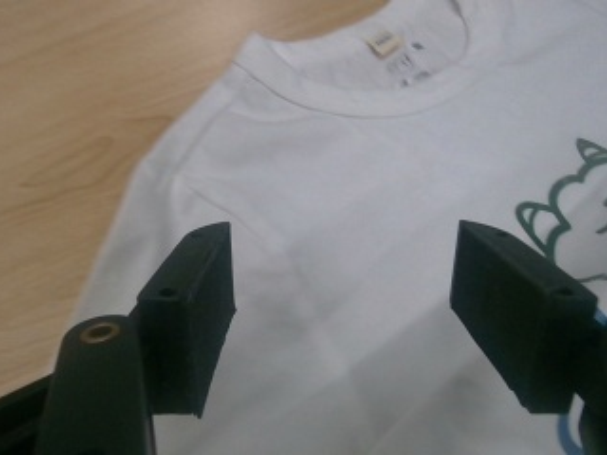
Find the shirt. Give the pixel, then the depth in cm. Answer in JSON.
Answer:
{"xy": [353, 179], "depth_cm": 17.1}

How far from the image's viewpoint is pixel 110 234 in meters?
0.147

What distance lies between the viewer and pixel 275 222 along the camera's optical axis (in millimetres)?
156

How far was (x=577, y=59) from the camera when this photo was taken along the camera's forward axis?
8.95 inches

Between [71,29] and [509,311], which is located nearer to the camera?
[509,311]

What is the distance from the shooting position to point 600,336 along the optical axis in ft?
0.215

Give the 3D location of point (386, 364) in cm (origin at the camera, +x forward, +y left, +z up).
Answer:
(13.7, -2.7, -4.6)

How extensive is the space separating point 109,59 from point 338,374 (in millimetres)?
167

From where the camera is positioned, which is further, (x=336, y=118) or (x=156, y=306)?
(x=336, y=118)

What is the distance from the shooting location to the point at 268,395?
0.423 ft

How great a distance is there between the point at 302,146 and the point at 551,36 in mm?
171

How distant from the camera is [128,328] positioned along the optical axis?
6.4 centimetres

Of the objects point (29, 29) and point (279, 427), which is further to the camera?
point (29, 29)

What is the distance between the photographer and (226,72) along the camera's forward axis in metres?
0.190

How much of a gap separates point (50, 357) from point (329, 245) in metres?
0.098

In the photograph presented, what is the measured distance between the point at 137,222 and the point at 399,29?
0.168 meters

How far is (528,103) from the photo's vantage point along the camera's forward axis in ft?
0.675

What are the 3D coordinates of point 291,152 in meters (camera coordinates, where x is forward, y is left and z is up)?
(0.173, 0.005, 0.031)
